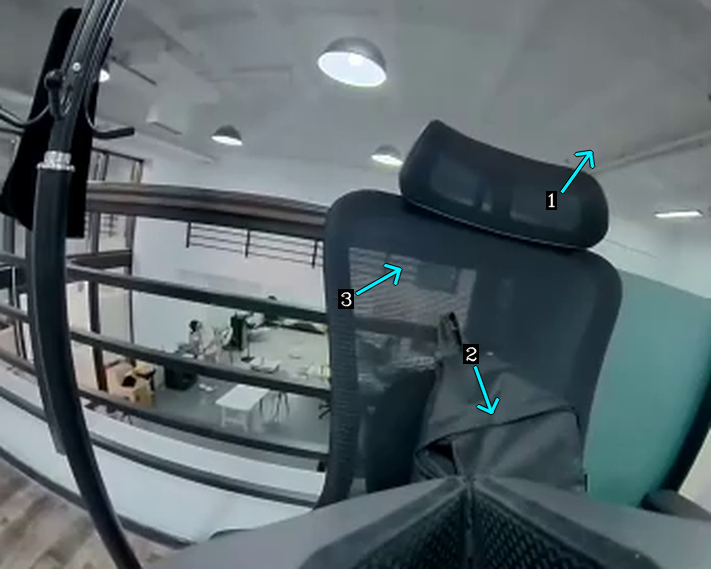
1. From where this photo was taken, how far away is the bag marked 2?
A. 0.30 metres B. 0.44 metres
A.
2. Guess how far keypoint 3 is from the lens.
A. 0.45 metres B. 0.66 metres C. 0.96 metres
A.
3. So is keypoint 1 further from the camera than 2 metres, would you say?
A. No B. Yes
B.
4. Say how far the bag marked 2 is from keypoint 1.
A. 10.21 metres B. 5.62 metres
B.
